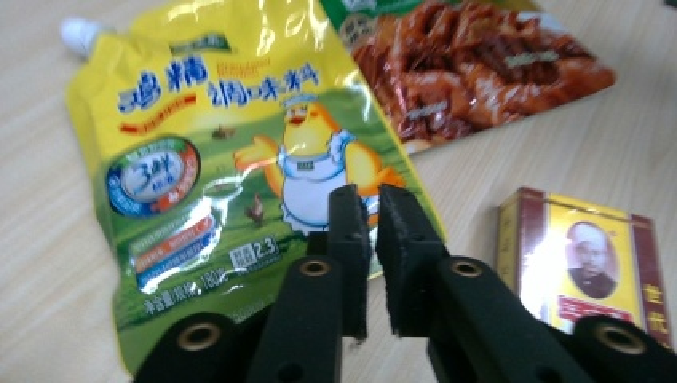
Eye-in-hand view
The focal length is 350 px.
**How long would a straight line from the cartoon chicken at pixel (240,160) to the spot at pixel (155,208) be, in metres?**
0.040

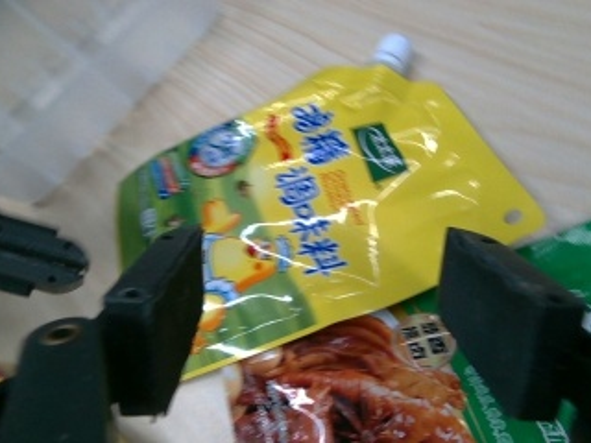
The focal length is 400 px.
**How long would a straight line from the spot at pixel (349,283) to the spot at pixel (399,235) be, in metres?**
0.032

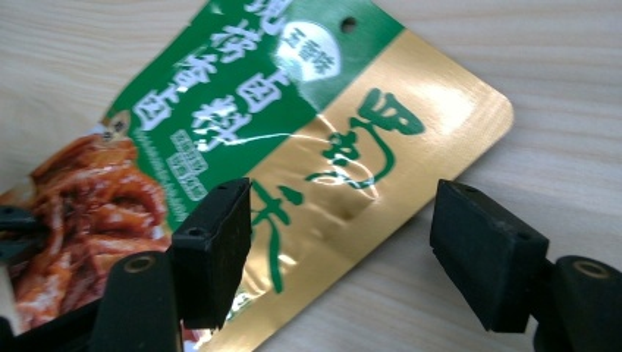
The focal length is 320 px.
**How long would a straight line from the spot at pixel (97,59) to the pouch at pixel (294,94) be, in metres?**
0.153

